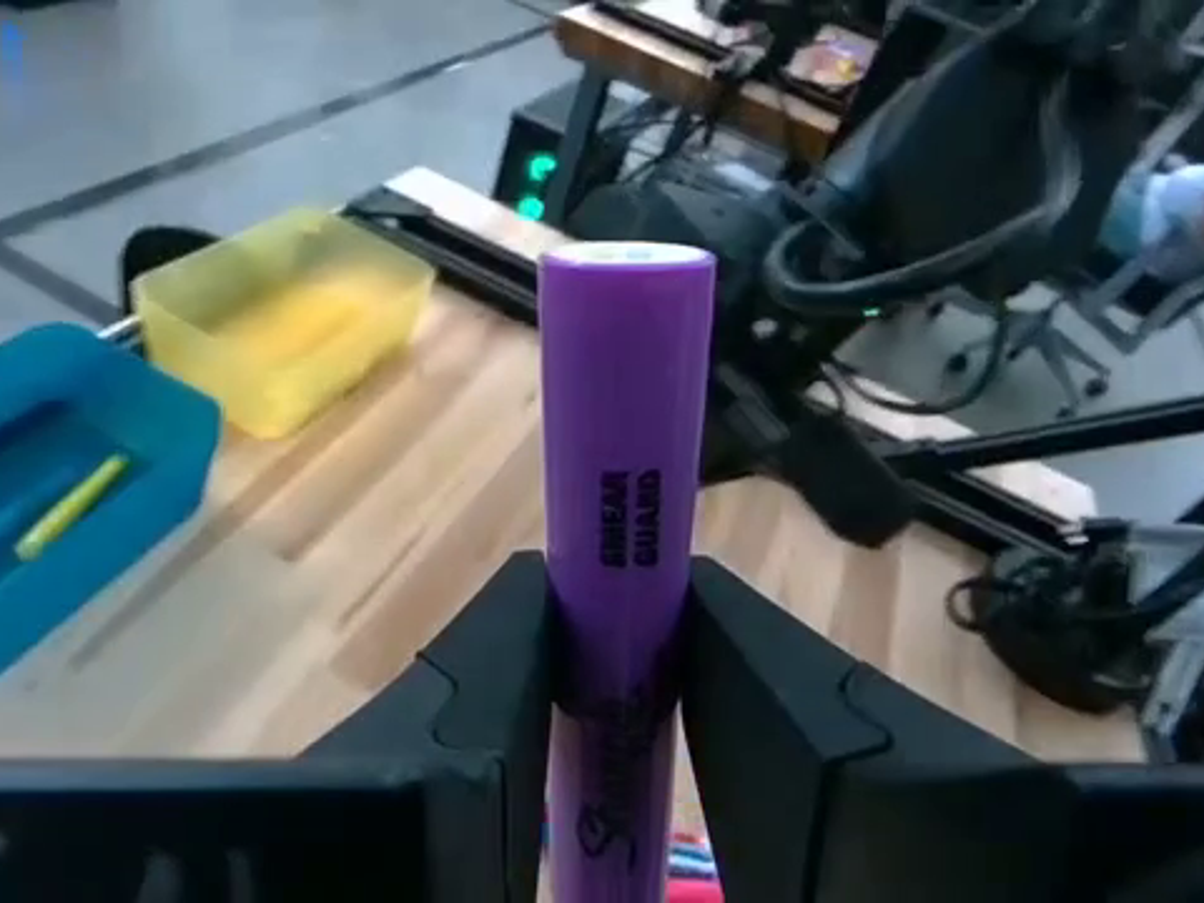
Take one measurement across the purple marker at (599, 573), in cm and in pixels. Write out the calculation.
Actual span ≈ 1.5 cm
Edges: (550, 573), (688, 573)
Span in the image = 688 − 550 = 138 px
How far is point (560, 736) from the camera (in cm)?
9.4
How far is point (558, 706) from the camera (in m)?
0.09
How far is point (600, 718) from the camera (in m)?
0.09
